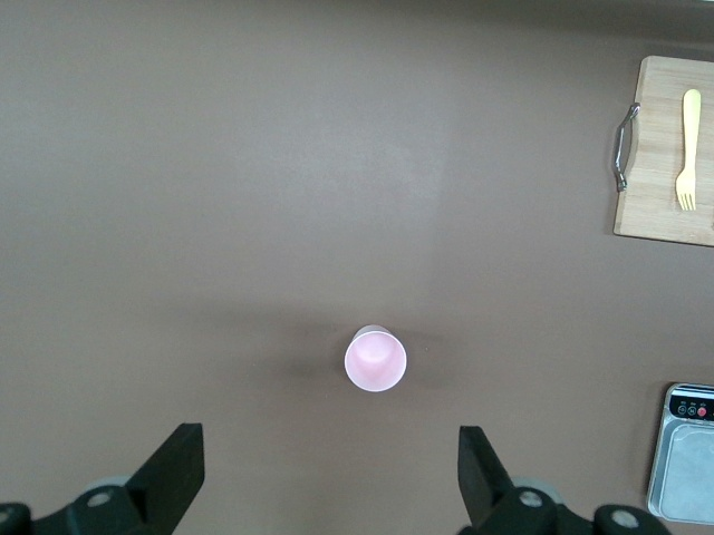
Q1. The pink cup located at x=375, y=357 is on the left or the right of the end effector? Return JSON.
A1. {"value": "right"}

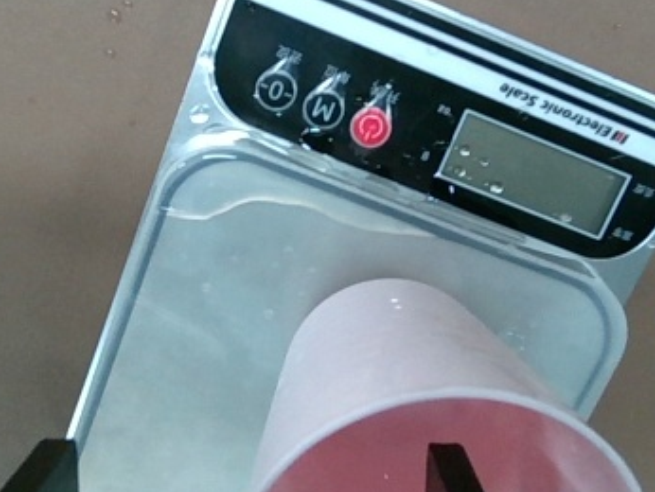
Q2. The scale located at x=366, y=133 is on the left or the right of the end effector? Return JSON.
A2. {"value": "right"}

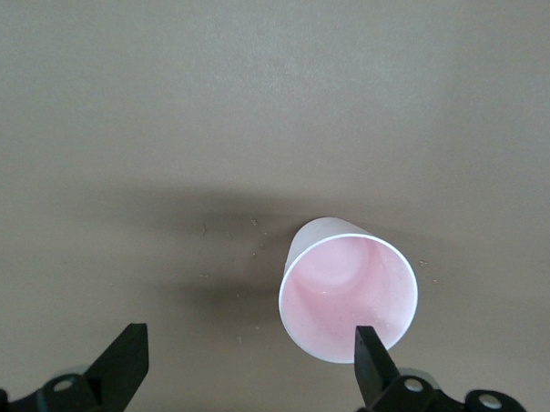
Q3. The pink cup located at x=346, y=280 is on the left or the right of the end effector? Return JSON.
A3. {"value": "right"}

